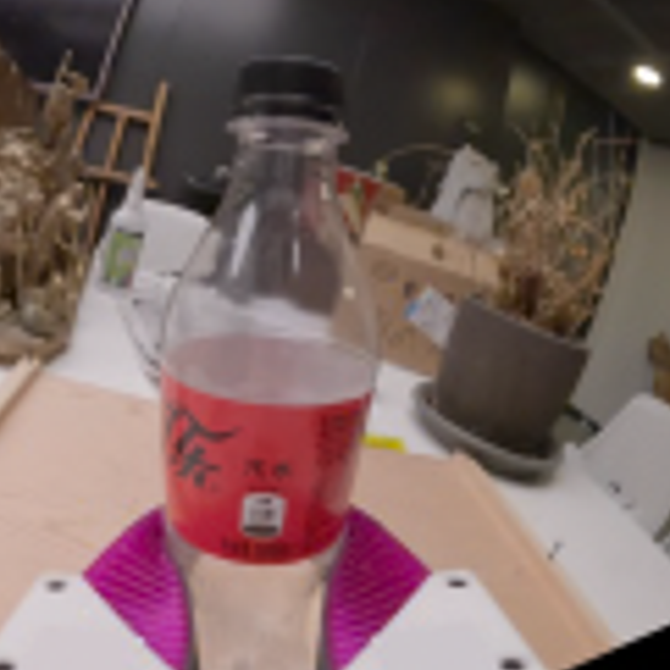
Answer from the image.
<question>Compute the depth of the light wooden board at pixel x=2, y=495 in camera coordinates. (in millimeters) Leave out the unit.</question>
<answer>273</answer>
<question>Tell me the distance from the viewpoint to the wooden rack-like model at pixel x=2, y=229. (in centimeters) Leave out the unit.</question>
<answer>44.6</answer>
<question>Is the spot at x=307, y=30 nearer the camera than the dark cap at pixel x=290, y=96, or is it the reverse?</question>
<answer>dark cap at pixel x=290, y=96</answer>
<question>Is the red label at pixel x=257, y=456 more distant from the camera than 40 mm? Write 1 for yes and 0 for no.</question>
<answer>1</answer>
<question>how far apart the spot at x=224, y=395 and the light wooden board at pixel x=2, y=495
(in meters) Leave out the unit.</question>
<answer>0.300</answer>
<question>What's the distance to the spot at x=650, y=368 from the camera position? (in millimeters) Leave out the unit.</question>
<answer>3477</answer>
